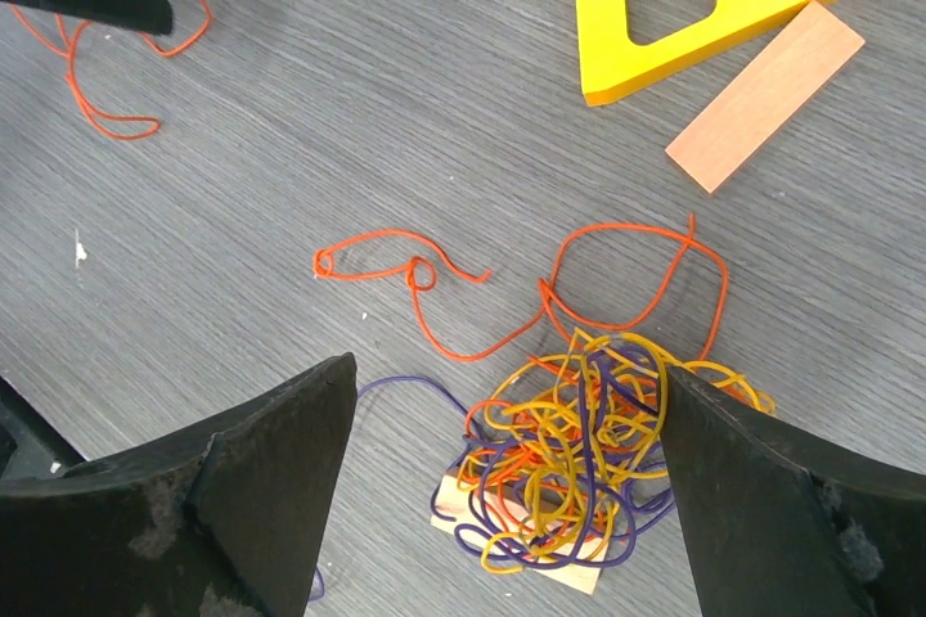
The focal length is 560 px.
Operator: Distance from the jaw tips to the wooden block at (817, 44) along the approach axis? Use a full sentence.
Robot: Projected onto the approach axis, the distance from the fingertips to the wooden block at (817, 44) comes to 123 millimetres.
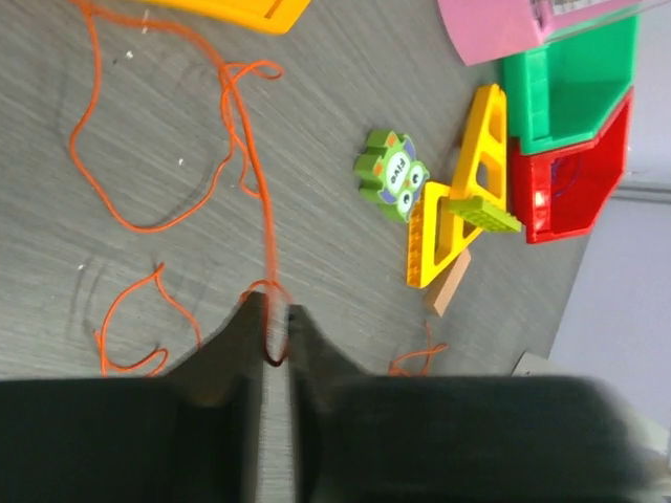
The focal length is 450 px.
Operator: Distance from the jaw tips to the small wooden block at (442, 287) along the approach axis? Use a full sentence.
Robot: Projected onto the approach axis, the distance from the fingertips to the small wooden block at (442, 287) comes to 178 millimetres.
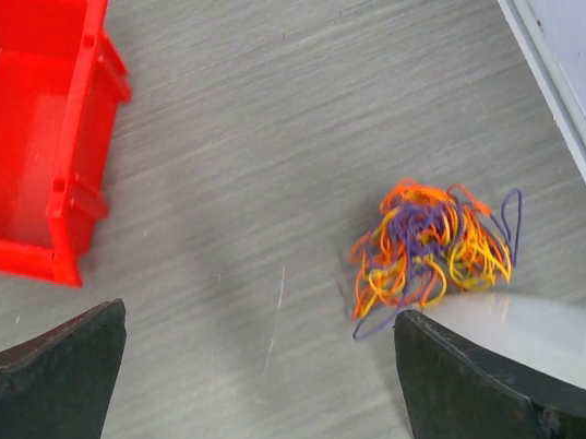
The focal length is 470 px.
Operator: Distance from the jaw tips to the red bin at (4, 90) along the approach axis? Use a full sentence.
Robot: Projected onto the approach axis, the distance from the fingertips to the red bin at (4, 90) comes to 244 millimetres.
